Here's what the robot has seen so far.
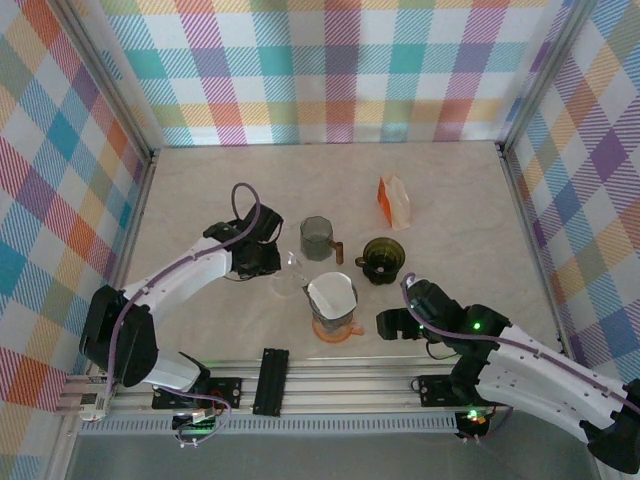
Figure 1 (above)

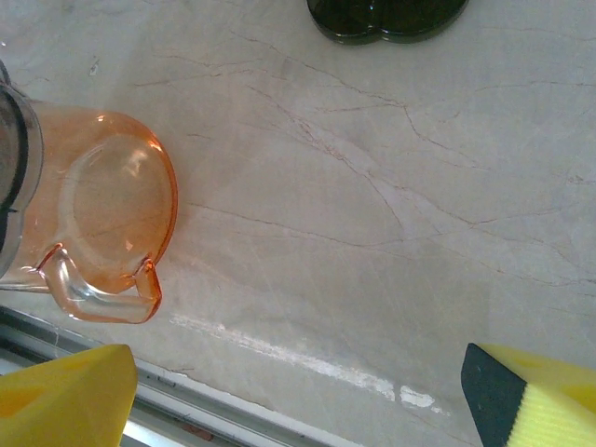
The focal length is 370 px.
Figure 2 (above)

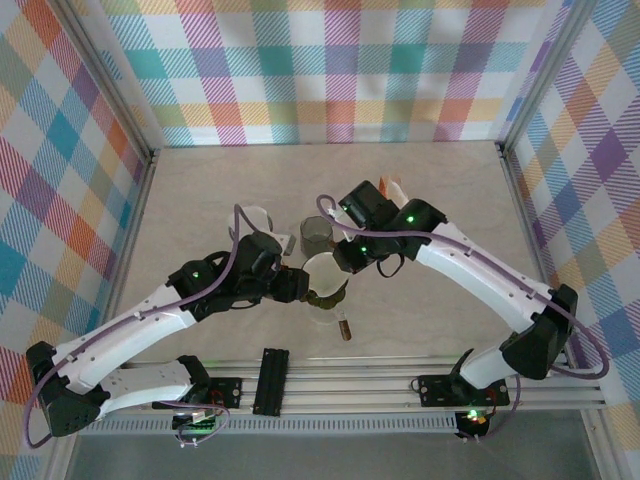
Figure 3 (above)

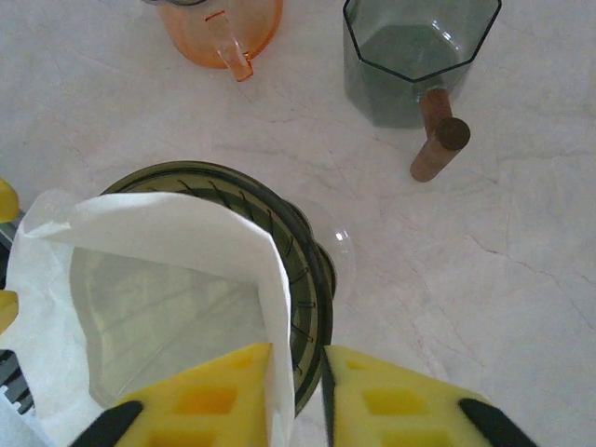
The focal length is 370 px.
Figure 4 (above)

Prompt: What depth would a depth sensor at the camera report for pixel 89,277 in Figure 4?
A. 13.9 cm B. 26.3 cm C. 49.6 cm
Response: A.

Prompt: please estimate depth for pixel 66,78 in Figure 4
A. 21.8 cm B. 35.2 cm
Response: B.

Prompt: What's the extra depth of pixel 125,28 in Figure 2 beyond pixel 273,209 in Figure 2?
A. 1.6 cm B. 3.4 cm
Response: B.

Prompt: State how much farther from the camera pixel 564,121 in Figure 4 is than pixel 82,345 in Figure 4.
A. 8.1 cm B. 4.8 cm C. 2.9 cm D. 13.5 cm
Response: D.

